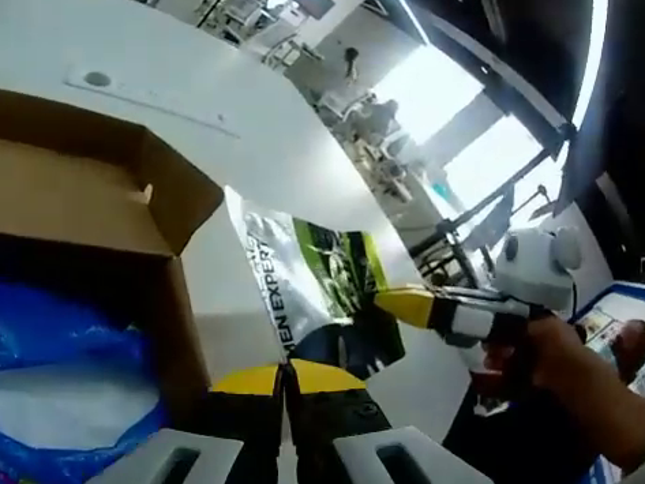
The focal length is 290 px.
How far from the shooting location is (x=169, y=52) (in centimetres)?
43.0

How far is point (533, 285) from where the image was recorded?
188 millimetres

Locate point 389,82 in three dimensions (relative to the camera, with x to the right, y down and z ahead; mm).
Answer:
(1343, -2983, 4763)

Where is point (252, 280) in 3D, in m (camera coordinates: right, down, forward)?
(-0.068, 0.038, 0.275)

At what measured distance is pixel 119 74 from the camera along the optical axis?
0.283 metres

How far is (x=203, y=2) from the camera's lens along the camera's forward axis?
6.087 ft

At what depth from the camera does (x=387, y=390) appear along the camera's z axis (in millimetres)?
328

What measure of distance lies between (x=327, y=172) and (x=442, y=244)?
0.530m

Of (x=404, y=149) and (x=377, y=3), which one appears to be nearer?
(x=404, y=149)

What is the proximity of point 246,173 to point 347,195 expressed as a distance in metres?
0.291

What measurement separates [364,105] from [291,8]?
5.601 feet

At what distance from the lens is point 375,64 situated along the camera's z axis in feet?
15.877

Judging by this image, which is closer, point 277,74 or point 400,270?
point 400,270

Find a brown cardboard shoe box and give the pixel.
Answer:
[19,183]

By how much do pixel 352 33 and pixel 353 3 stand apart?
28.97 inches

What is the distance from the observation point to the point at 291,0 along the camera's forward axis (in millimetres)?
2575

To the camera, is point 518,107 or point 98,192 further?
point 518,107

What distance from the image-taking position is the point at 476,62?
363.5cm
